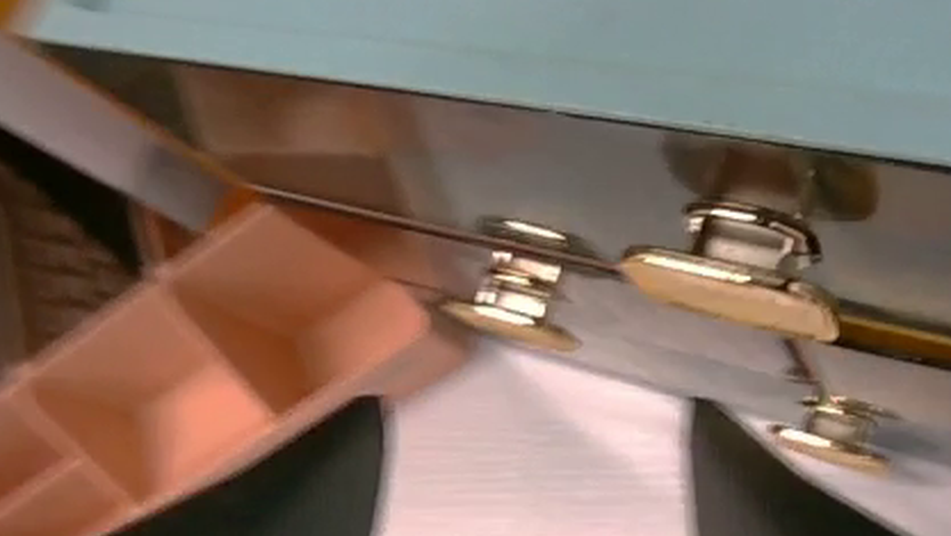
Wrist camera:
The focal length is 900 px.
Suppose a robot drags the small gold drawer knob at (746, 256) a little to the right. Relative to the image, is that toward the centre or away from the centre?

away from the centre

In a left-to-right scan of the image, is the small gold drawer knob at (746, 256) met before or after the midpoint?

after

